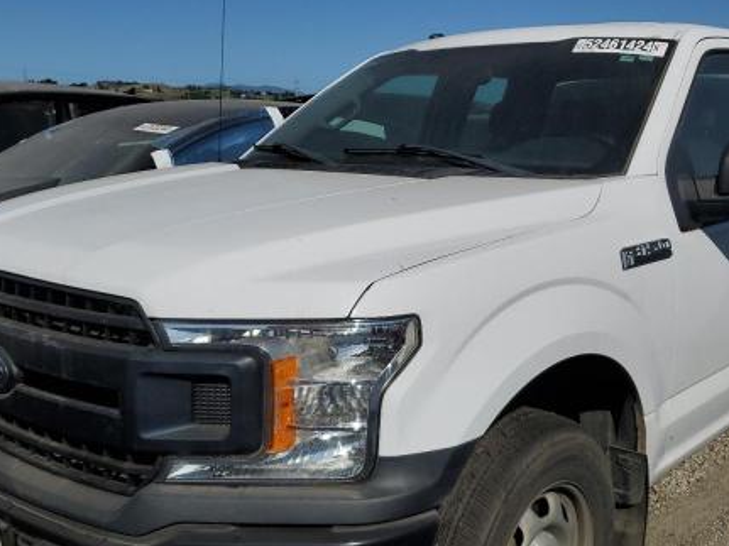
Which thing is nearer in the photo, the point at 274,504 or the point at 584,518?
the point at 274,504

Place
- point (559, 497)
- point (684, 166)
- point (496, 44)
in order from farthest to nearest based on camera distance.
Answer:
point (496, 44) > point (684, 166) > point (559, 497)

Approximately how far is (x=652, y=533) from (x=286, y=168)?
2.00m

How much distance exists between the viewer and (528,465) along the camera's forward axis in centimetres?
222

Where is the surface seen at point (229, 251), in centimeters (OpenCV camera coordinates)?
(-30, -5, 209)

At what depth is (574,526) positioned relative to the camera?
8.32ft

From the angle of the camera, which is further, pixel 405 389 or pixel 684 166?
pixel 684 166

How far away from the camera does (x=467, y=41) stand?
3.83 meters

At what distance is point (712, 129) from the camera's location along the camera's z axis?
331 centimetres

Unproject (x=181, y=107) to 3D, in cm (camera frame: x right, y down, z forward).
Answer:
(-134, -121, 685)

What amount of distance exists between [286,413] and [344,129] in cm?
189

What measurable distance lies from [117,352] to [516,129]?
172 centimetres

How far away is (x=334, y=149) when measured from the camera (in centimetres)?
347

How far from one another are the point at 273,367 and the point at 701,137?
2015 millimetres

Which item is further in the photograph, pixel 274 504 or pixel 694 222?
pixel 694 222

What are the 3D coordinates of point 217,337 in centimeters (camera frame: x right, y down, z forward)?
(-31, 14, 194)

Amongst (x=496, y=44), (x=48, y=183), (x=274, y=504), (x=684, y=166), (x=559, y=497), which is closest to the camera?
(x=274, y=504)

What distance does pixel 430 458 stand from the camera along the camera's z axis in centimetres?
196

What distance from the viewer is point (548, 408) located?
2641mm

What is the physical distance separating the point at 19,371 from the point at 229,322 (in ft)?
2.14

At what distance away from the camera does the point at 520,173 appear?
2918mm

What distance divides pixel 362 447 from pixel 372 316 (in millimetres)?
277

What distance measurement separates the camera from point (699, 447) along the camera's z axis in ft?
10.4
